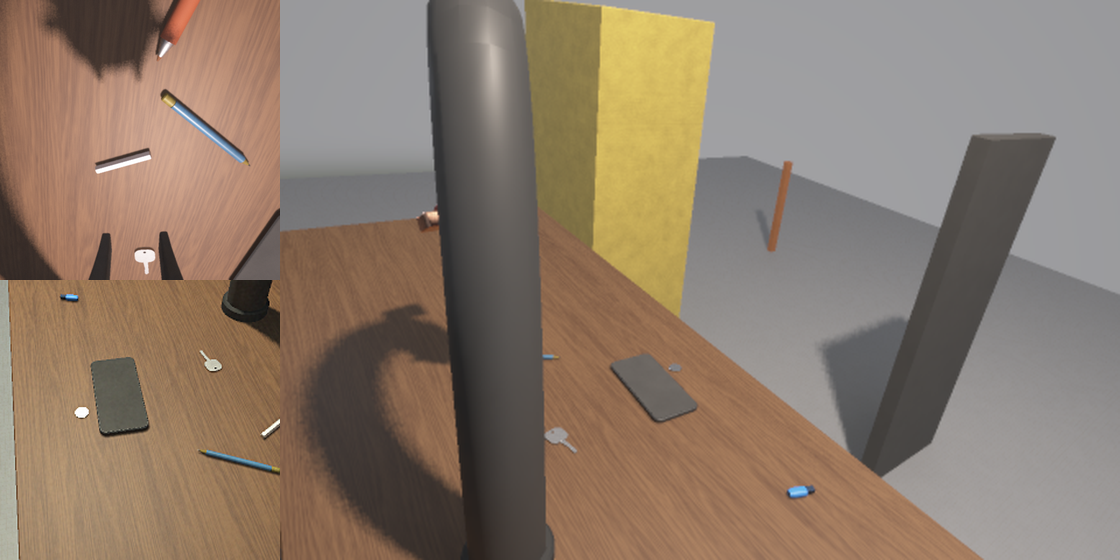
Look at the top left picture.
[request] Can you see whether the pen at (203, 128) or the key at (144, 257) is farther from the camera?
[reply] the key
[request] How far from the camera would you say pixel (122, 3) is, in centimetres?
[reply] ~17.3 centimetres
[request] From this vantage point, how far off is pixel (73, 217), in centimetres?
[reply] ~28.5 centimetres
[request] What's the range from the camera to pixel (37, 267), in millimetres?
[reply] ~335 millimetres
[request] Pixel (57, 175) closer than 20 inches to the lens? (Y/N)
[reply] Y
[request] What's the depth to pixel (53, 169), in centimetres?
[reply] ~24.9 centimetres
